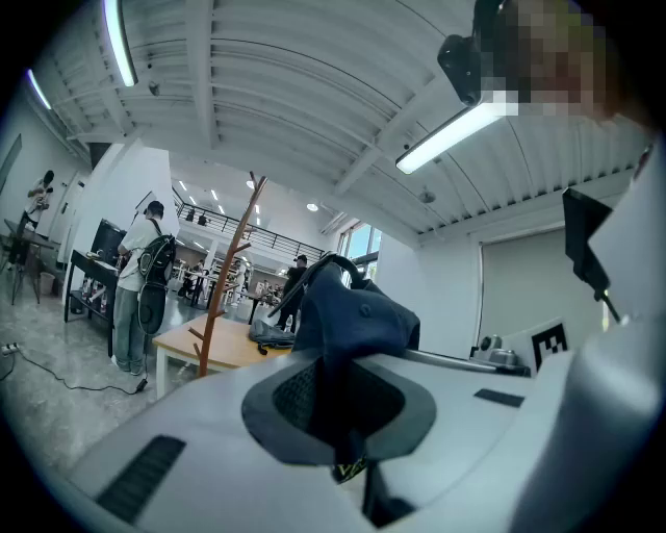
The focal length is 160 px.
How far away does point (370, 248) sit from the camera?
520.0 cm

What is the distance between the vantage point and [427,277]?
2.783 m

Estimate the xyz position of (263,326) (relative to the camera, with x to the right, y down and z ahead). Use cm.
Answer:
(-67.2, 57.1, 143.5)

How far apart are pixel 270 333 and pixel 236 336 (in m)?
0.310

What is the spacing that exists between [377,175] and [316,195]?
900mm

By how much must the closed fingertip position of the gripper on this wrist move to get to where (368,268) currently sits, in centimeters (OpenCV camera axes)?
(119.6, -7.2, 492.6)

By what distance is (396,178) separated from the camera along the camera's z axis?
6.103 feet

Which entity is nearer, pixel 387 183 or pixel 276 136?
pixel 276 136

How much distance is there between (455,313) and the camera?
2.130m

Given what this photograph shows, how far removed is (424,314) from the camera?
104.71 inches

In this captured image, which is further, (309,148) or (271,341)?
(309,148)

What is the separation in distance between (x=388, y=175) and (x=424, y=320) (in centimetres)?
253.6

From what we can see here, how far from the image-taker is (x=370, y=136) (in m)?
1.406

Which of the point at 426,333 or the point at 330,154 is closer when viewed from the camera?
the point at 330,154

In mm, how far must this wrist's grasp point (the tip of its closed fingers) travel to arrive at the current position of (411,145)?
2051

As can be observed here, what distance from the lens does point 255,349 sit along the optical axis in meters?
1.064

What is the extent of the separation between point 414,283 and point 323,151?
2872 mm

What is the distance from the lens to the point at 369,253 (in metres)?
5.163

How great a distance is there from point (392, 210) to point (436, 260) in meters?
1.272

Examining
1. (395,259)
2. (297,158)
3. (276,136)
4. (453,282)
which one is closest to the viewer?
(276,136)

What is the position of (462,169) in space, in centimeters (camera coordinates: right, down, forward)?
(156.1, -119.2, 137.1)

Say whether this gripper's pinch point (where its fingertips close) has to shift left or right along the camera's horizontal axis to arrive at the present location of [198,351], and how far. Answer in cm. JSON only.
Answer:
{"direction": "left", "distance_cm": 62.4}

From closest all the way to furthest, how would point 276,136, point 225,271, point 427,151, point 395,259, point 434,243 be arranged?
point 225,271 < point 427,151 < point 276,136 < point 434,243 < point 395,259

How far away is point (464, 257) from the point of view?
7.134ft

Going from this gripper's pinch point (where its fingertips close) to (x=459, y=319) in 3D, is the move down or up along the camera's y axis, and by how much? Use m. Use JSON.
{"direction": "down", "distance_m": 0.751}

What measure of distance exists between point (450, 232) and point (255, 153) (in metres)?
3.394

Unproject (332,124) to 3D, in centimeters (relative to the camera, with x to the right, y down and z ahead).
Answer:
(0.6, -138.8, 119.9)
